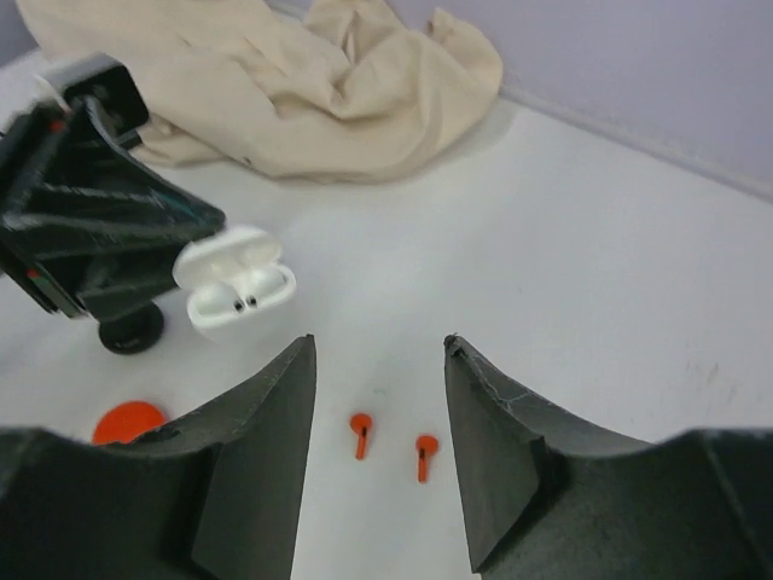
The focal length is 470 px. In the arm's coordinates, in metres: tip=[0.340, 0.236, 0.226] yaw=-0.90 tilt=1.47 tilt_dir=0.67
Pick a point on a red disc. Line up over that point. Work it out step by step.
Red disc: pixel (133, 417)
Spot straight below the gripper: (372, 485)
Offset right in the picture ~ -0.168 m
Offset up in the picture ~ 0.040 m
Picture right, in the arm's axes = (cos(yaw), sin(yaw)) = (cos(-0.90), sin(-0.90)) = (0.622, -0.783)
Picture up, in the arm's axes = (-sin(yaw), cos(yaw)) = (0.783, 0.622)
Move = offset right * picture right + offset up * picture up = -0.168 * (0.622, -0.783) + 0.040 * (0.783, 0.622) = (-0.073, 0.156) m
New position = tip + move = (0.340, 0.236) + (-0.073, 0.156) = (0.267, 0.392) m
Distance to move = sqrt((-0.073)**2 + 0.156**2) = 0.172 m
Lined up to begin with (within 0.02 m)? 0.172 >= 0.02, so no
